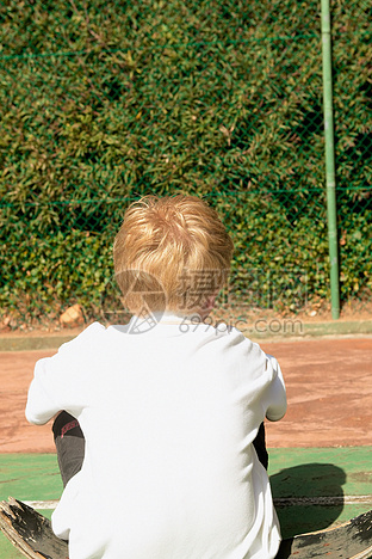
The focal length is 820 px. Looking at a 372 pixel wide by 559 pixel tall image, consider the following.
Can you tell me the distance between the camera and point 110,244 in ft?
24.0

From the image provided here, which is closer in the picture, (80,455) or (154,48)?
(80,455)

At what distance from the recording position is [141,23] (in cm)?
720

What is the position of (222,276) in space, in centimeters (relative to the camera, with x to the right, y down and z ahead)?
(10, -1, 221)

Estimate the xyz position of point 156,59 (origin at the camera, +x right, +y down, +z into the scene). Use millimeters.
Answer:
(-251, -1894, 7125)

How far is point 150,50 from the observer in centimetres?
714

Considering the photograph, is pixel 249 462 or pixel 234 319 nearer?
pixel 249 462

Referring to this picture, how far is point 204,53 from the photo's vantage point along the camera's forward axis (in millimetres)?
7082

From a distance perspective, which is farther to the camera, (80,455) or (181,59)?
(181,59)

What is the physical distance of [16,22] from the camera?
7.29 m

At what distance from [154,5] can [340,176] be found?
7.12ft

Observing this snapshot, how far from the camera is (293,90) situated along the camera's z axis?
23.0 feet

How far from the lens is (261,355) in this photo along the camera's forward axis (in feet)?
7.45

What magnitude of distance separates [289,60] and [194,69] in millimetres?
809

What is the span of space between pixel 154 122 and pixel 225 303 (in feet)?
5.60

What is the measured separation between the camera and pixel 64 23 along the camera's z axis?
7.24m

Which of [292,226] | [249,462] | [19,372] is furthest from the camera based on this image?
[292,226]

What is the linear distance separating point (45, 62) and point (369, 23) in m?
2.81

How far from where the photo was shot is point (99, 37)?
7.18 meters

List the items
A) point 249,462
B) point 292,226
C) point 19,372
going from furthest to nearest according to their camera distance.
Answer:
point 292,226 → point 19,372 → point 249,462

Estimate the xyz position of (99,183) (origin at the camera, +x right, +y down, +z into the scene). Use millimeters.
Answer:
(-762, -847, 7282)

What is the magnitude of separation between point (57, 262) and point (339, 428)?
3.82m

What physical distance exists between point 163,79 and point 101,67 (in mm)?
556
